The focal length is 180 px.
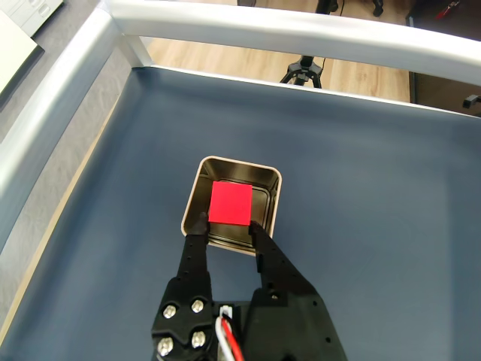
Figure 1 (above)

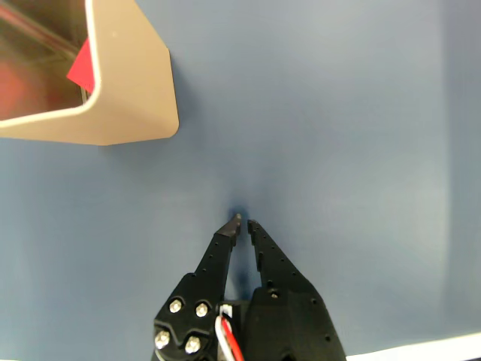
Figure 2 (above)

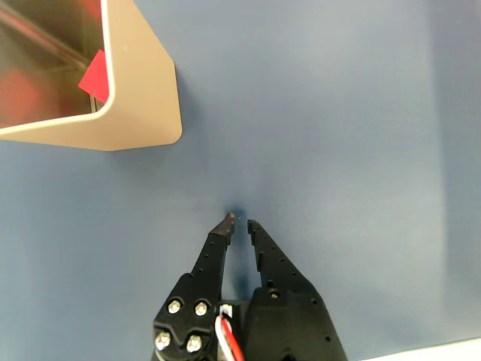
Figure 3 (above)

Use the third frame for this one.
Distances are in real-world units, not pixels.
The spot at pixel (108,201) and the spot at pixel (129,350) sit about 13.7 cm from each other.
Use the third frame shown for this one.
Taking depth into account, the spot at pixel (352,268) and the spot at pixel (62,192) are 25.9 cm apart.
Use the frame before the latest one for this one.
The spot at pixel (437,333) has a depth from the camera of 15.0 cm.
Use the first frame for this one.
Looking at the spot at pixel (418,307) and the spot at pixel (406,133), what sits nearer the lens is the spot at pixel (418,307).
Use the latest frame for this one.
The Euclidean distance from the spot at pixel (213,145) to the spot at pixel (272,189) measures 6.3 cm.
